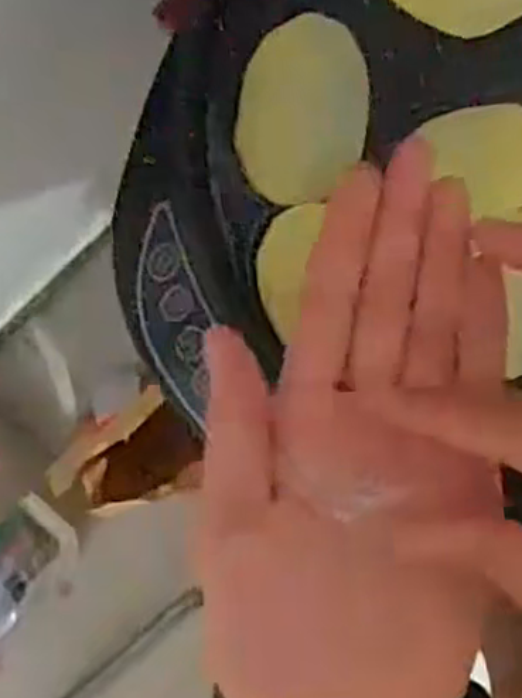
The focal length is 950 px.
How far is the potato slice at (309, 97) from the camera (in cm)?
41.8
